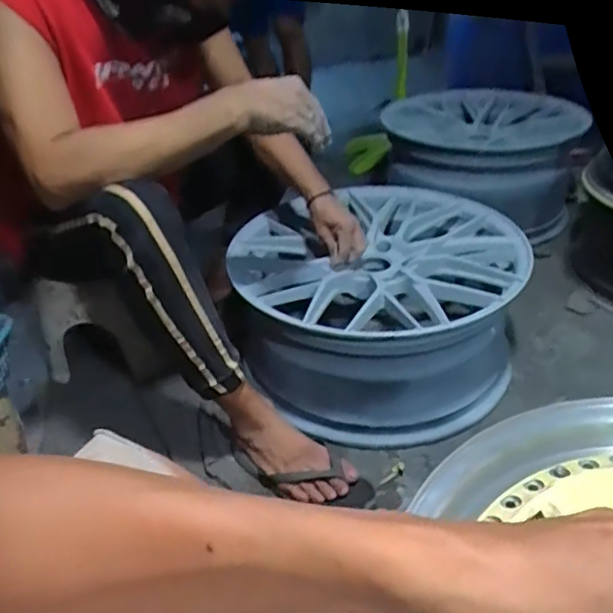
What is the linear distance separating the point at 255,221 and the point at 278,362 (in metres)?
0.32

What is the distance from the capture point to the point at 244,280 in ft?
3.33

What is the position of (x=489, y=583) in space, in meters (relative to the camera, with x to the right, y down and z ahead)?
(0.065, 0.099, 0.199)

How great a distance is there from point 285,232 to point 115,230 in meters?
0.49

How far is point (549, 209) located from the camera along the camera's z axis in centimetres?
149.8

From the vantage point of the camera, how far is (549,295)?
1270mm

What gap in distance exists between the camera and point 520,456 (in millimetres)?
513

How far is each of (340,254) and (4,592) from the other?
2.722 feet

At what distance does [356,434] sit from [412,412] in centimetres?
11.0

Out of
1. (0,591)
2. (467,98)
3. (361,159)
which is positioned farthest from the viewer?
(361,159)

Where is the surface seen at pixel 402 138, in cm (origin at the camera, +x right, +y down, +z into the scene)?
(24.1, -42.3, 140.0)

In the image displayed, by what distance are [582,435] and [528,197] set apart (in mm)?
1034

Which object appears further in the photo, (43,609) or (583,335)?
(583,335)

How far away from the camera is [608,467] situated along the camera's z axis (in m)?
0.48

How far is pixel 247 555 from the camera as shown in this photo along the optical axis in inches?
8.46

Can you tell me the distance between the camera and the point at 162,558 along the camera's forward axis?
0.717 feet

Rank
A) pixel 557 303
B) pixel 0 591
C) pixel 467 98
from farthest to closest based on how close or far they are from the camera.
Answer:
1. pixel 467 98
2. pixel 557 303
3. pixel 0 591

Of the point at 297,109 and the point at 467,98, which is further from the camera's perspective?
the point at 467,98

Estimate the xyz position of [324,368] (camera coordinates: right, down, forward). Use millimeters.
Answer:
(29, 104, 938)

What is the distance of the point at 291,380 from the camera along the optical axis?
1.02 m

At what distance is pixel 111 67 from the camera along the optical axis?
777mm

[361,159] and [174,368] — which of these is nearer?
[174,368]

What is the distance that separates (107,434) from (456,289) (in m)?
0.72
